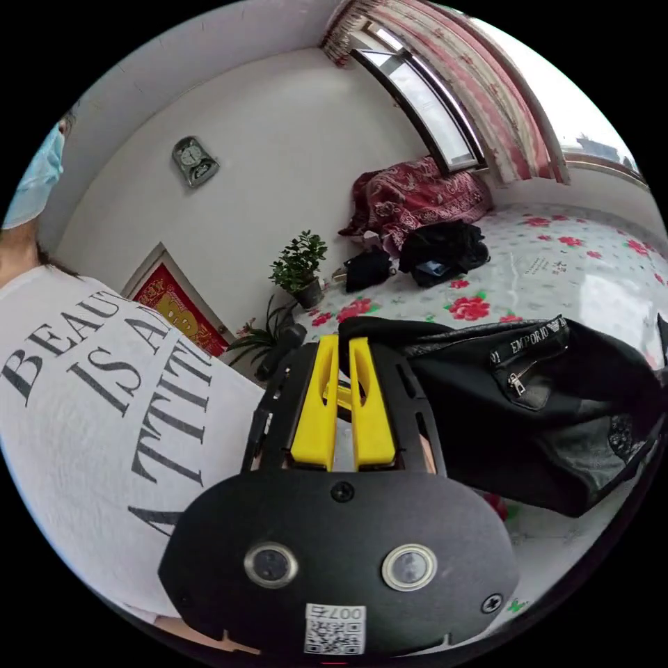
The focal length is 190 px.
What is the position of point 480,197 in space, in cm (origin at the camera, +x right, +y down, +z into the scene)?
(143.3, -141.8, 128.3)

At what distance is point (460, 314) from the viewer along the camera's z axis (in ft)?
2.130

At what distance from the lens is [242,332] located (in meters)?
1.747

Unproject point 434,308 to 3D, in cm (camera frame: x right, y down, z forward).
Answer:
(42.5, -13.9, 77.0)

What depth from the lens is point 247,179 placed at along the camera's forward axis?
4.121 feet

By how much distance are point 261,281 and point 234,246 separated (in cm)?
41.0

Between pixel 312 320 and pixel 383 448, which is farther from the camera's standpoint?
pixel 312 320

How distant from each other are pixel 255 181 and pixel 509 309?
1.998 meters

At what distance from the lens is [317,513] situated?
0.129ft

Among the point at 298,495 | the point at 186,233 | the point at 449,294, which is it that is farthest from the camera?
the point at 186,233

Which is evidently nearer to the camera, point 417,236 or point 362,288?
point 417,236

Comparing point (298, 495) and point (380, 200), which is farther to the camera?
point (380, 200)

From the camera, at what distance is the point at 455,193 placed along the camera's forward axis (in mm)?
1288

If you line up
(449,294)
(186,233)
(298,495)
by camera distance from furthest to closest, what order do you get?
(186,233) > (449,294) > (298,495)

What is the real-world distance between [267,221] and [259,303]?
76.4 cm

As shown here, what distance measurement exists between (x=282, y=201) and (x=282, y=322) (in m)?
1.119

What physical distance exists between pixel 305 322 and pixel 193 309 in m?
1.323

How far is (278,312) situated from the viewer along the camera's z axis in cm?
175.8

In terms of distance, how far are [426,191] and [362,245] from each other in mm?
812

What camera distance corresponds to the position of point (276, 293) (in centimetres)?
171.5

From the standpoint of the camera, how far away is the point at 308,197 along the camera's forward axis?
4.938 feet

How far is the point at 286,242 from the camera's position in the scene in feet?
5.304

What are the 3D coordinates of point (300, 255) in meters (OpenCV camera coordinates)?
(-0.247, -0.603, 1.295)
